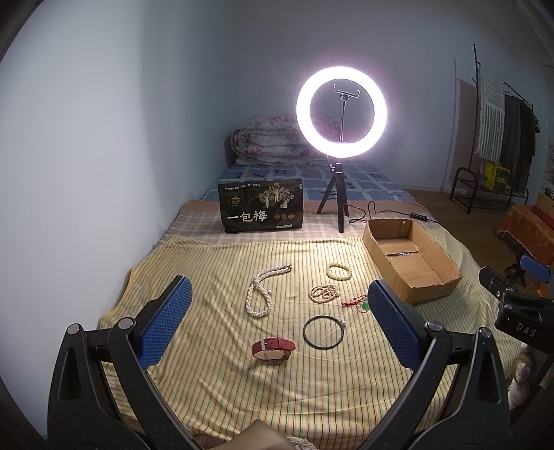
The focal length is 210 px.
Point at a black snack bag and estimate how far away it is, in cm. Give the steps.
Location: (256, 205)
Edges: (220, 207), (303, 203)
Apparent span = √((303 - 220)² + (207 - 203)²) = 83 px
Actual span ≈ 23.6 cm
Distance from the camera = focal length · actual span / apparent span = 210 · 23.6 / 83 = 59.7 cm
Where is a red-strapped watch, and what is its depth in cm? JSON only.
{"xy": [270, 349], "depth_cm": 25.9}
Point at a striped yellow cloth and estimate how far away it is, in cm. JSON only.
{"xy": [328, 397], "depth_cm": 22.0}
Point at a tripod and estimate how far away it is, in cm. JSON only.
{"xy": [337, 178], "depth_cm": 60.8}
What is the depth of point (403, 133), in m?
1.673
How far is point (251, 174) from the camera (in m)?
1.174
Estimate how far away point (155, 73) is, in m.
0.452
